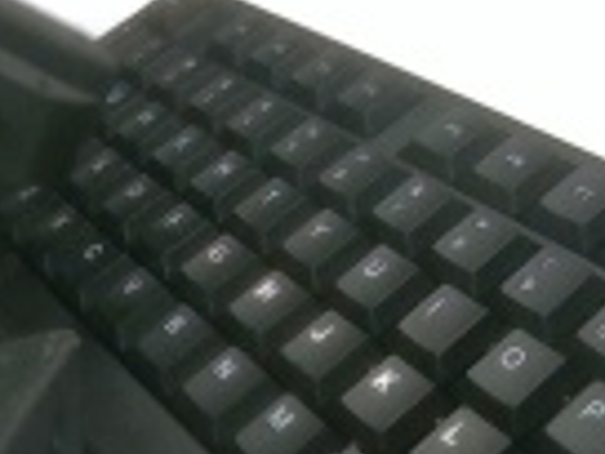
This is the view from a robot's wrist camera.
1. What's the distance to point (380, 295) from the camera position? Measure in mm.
Approx. 196 mm
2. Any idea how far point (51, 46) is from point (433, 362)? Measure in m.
Approx. 0.112 m
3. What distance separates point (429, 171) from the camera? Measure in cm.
Approx. 22.6 cm
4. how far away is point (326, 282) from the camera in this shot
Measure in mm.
Approx. 207 mm
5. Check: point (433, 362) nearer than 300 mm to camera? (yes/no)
Yes
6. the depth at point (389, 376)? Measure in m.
Approx. 0.181 m
